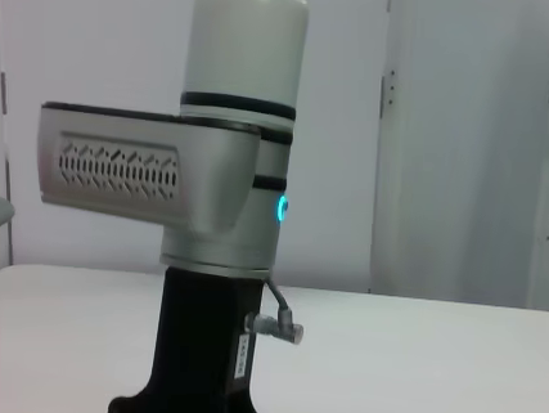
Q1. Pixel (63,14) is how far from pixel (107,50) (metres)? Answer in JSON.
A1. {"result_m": 0.056}

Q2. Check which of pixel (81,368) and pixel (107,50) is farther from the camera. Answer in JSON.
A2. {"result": "pixel (107,50)"}

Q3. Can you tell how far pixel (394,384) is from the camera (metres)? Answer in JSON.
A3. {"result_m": 0.602}

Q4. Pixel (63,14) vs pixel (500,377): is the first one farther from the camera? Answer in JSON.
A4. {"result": true}

